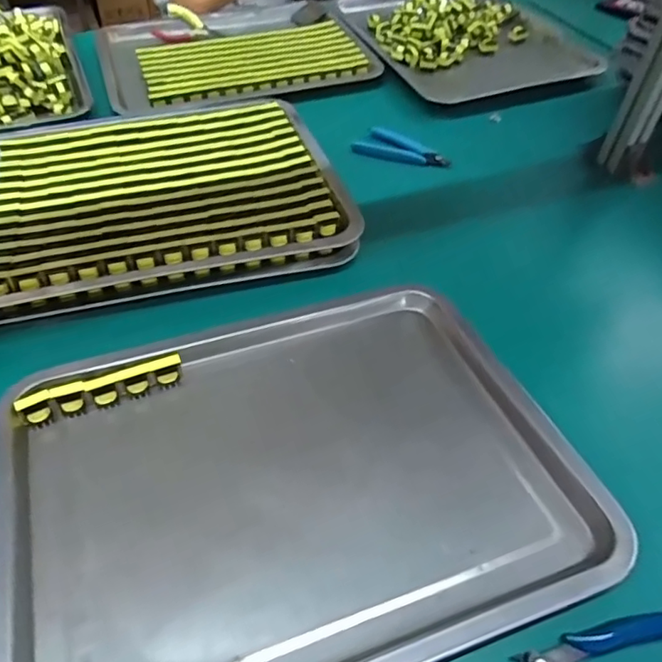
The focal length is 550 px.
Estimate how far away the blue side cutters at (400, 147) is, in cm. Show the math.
Edges: (354, 141), (449, 165)
Actual size ≈ 12.1 cm
Apparent size = √((449 − 354)² + (165 − 141)²) = 98 px
Depth = focal length × actual size ÷ apparent size = 550 × 12.1 ÷ 98 = 67.9 cm
